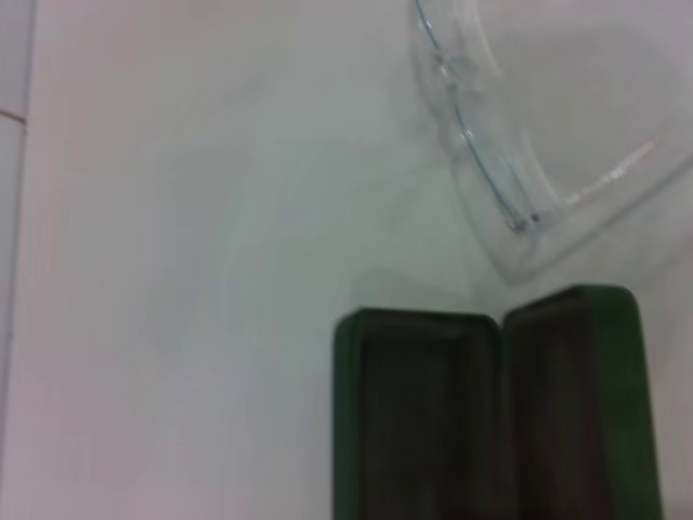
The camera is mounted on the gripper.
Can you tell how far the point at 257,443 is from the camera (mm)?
approximately 309 mm
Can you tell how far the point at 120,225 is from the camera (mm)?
approximately 386 mm
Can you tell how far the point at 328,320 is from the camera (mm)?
approximately 304 mm
